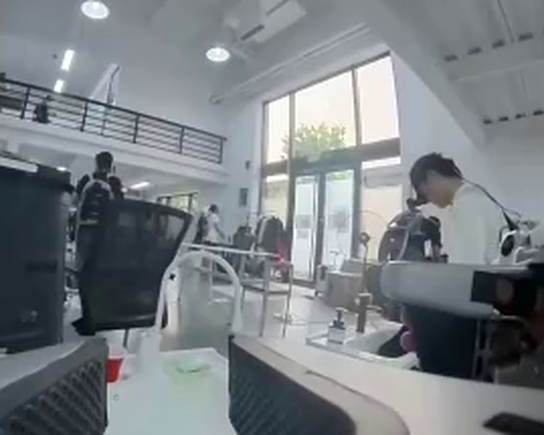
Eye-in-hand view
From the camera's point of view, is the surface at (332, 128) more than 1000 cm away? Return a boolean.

false

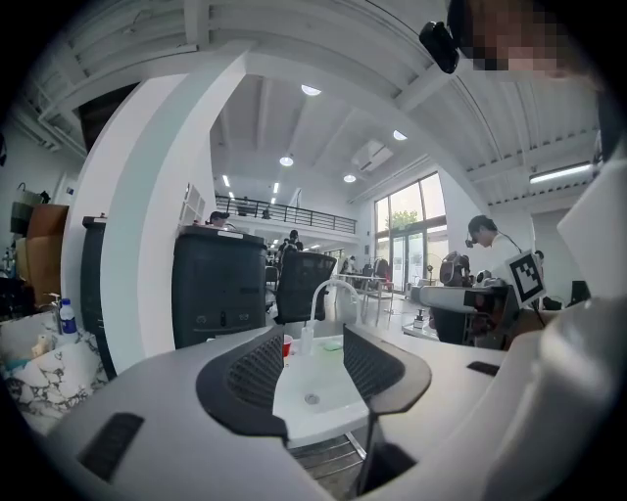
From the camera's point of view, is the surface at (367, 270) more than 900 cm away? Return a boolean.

false

